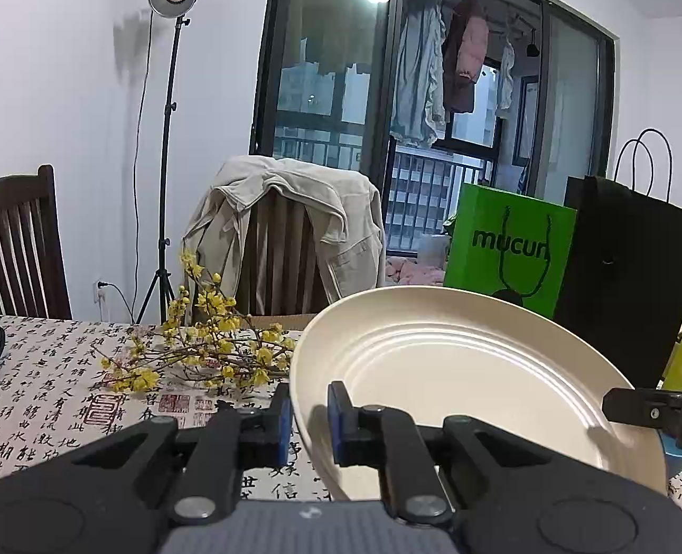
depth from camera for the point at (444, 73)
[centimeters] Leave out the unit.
251.9

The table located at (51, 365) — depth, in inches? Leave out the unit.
16.6

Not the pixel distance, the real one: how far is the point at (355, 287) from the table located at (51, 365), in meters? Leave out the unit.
0.959

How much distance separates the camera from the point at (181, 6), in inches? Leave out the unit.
46.9

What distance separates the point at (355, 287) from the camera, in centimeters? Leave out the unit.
127.0

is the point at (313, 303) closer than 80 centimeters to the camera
No.

